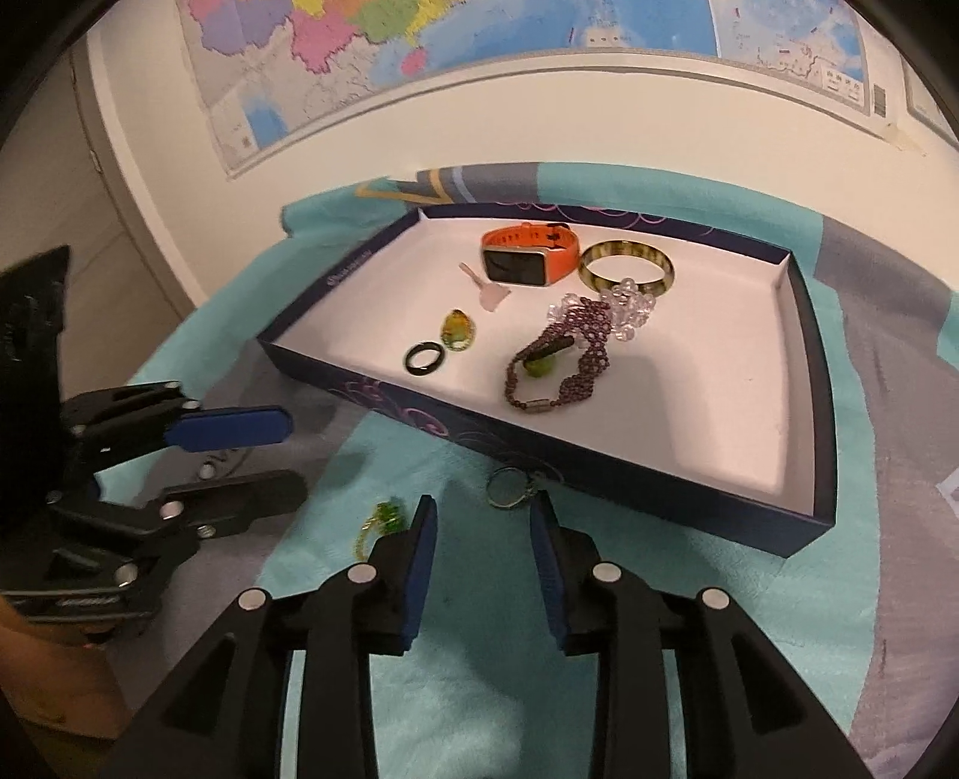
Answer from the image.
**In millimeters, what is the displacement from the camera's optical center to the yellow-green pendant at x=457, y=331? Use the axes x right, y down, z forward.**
(-12, -44, 192)

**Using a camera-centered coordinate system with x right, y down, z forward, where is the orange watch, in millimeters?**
(31, -93, 199)

